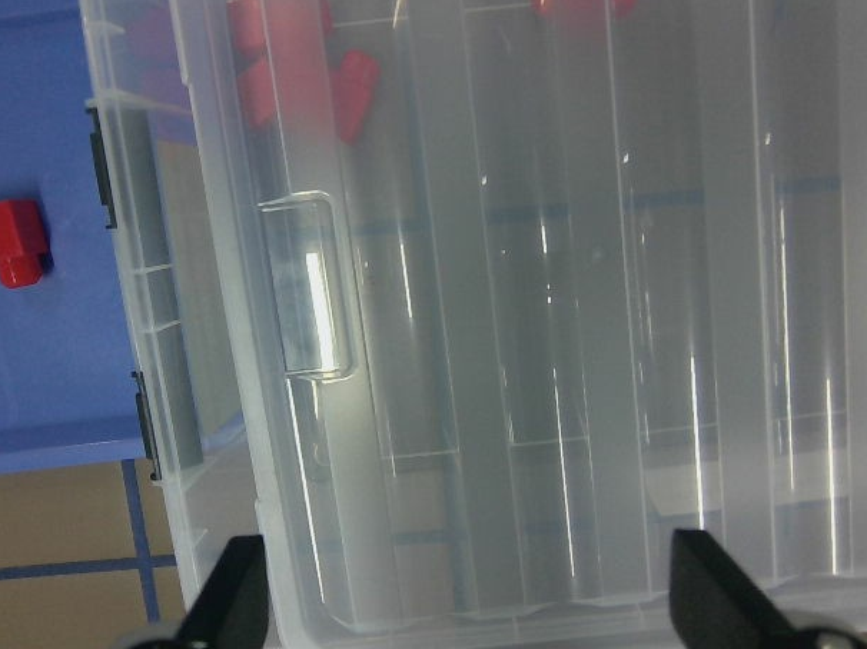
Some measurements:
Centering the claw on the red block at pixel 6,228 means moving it 28.1 centimeters to the left and 7.9 centimeters up.
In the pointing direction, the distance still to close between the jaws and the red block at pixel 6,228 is 28.3 centimeters.
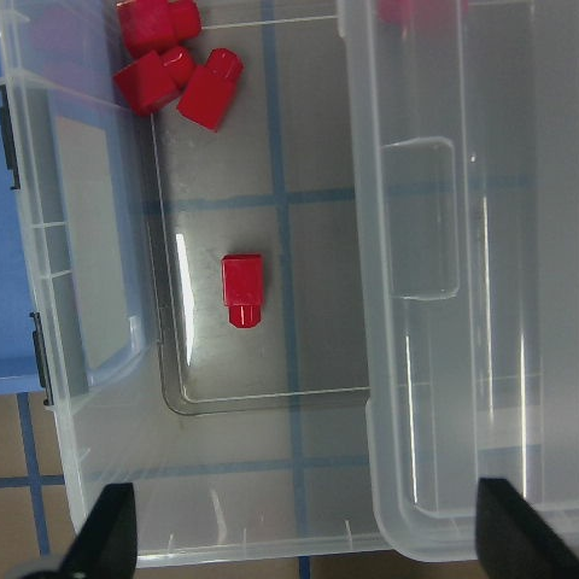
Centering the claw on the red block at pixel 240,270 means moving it 2.9 centimeters to the left and 4.3 centimeters up.
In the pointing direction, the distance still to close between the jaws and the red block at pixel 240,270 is 27.6 centimeters.
